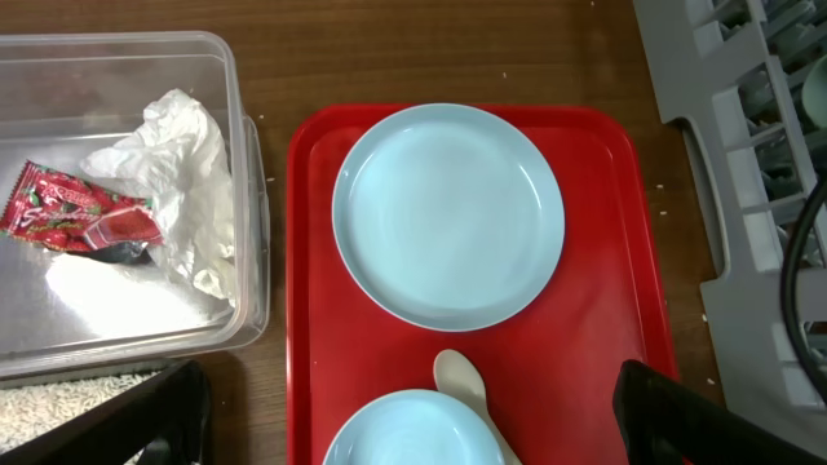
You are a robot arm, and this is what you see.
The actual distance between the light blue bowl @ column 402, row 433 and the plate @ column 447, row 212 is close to seven inches.
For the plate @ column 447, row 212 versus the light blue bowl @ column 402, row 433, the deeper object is the plate.
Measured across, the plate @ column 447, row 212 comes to seven inches.
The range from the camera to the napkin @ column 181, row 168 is ten inches.
